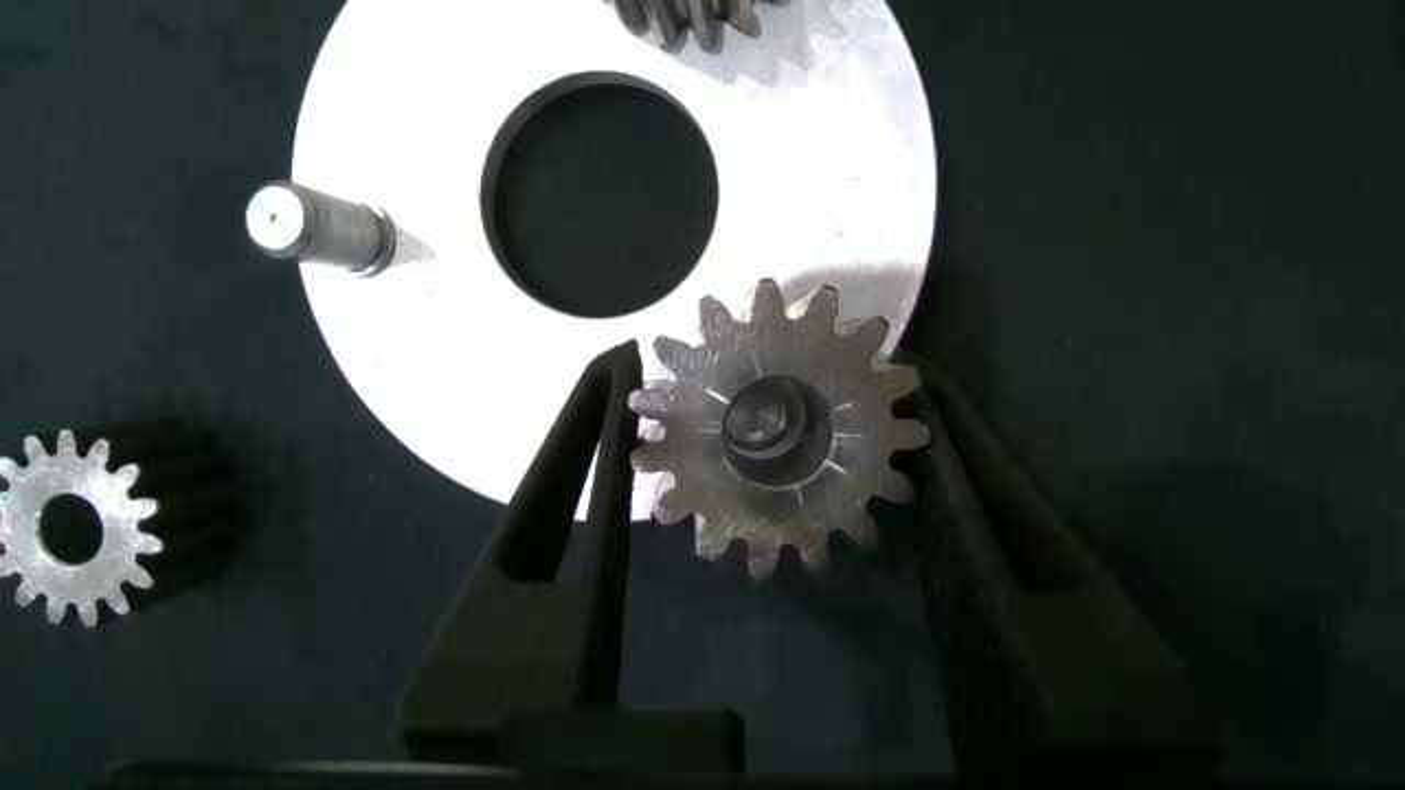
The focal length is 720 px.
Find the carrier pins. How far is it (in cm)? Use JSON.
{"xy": [308, 224], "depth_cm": 12.8}
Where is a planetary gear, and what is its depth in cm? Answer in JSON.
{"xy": [773, 429], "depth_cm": 10.0}
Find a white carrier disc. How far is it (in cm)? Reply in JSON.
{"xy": [396, 376], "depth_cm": 15.5}
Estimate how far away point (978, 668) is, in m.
0.08
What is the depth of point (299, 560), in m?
0.17
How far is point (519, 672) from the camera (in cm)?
6.8
